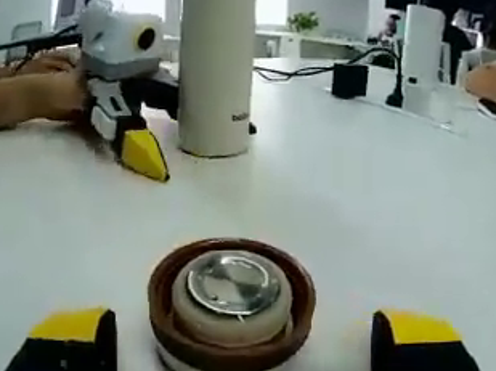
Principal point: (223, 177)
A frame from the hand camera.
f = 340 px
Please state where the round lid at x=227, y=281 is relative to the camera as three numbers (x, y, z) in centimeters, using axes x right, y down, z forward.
(-0.5, 4.1, 11.0)

